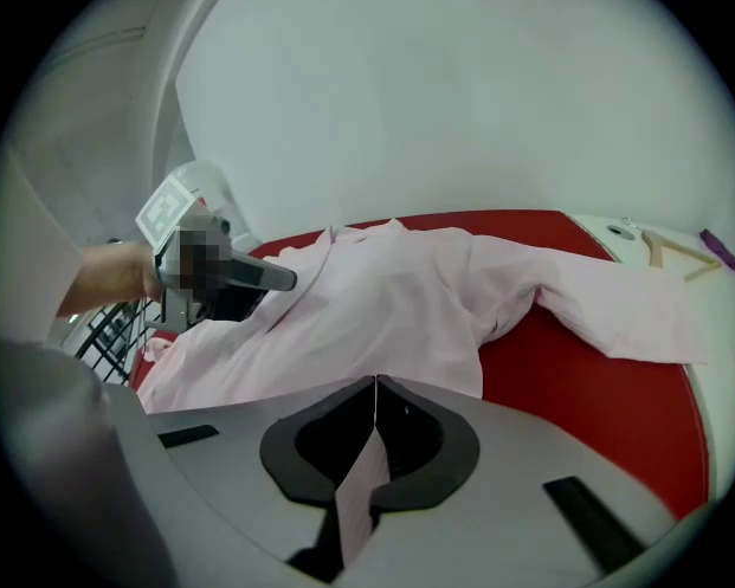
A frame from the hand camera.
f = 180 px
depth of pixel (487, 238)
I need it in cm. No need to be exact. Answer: 23 cm
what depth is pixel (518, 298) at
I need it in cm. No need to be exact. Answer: 13 cm
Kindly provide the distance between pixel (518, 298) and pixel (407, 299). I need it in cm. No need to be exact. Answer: 11 cm
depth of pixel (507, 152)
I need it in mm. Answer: 262 mm
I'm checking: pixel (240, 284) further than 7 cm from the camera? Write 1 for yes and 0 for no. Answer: 1
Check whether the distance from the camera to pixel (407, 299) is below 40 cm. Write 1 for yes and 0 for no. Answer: 1
